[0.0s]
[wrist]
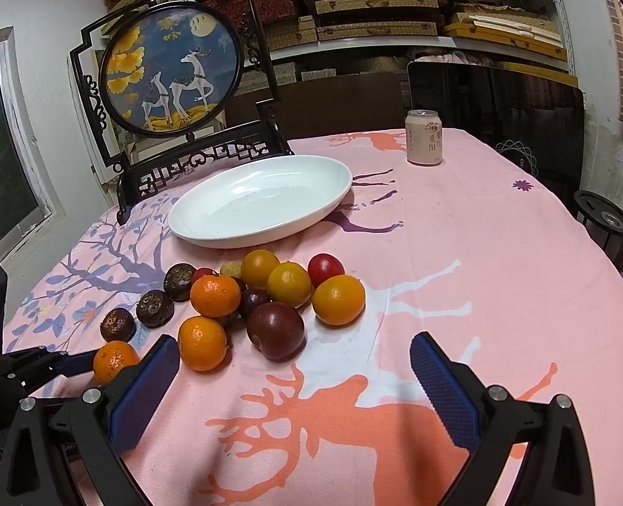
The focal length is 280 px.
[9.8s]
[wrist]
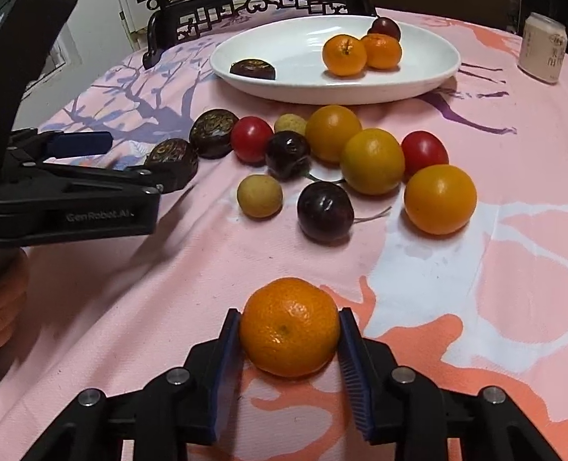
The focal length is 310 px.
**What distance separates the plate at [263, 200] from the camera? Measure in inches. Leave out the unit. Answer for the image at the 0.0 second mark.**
15.7

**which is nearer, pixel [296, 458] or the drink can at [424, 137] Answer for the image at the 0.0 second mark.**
pixel [296, 458]

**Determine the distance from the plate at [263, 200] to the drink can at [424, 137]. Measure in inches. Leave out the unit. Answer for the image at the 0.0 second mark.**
11.0

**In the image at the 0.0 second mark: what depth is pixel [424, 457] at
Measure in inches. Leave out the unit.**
4.4

